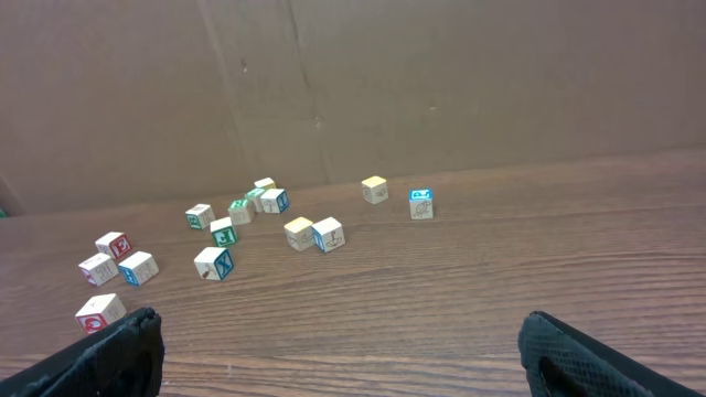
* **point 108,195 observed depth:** 78.5 centimetres
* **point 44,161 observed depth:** 77.6 centimetres
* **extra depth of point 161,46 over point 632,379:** 53.7 centimetres
